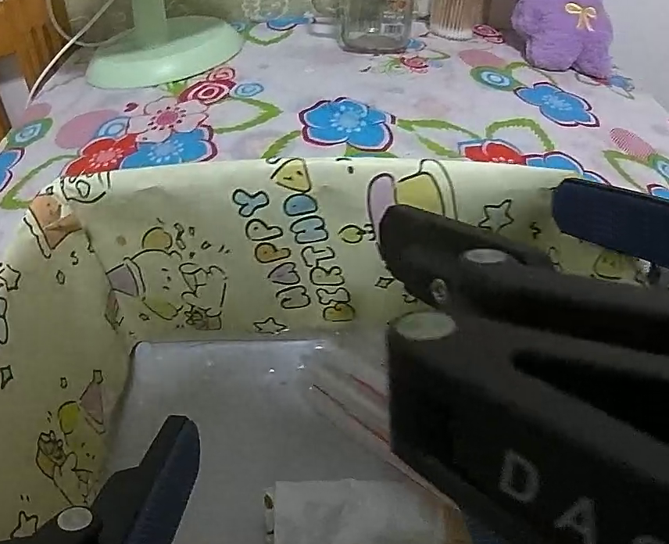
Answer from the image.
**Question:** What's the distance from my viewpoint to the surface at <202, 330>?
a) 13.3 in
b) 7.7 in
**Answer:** b

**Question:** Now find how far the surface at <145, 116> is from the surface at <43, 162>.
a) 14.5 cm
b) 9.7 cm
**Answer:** b

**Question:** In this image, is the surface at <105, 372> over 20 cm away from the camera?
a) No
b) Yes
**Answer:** a

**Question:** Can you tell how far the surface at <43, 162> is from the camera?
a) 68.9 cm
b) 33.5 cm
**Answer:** b

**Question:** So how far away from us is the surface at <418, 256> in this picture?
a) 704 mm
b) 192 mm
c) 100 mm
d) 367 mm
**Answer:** c

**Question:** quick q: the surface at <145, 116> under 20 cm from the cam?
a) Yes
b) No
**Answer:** b

